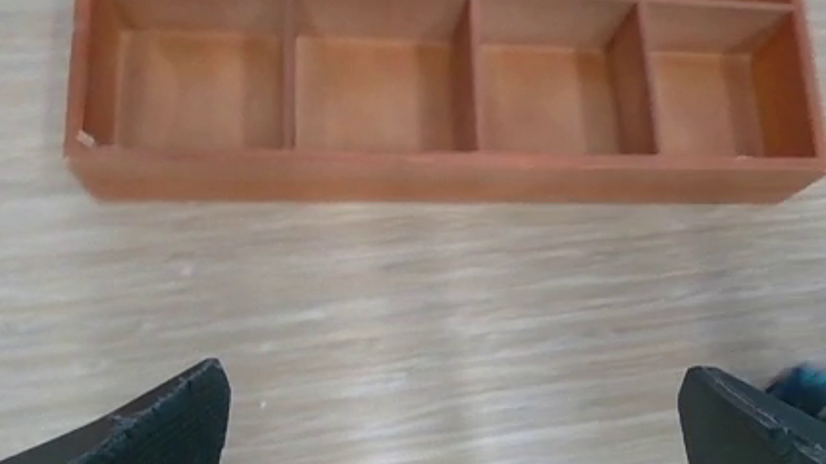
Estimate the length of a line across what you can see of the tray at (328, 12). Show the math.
Actual size ≈ 34.3 cm
Edge pixels: (76, 15), (803, 15)
Apparent size = 803 - 76 = 727 px
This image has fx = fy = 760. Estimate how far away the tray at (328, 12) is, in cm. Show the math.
Distance from the camera = focal length × actual size / apparent size = 760 × 34.3 / 727 = 35.9 cm
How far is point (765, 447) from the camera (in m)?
0.11
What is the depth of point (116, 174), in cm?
31.6
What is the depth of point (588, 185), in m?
0.36
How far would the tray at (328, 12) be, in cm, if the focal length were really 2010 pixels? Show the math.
Distance from the camera = focal length × actual size / apparent size = 2010 × 34.3 / 727 = 94.8 cm
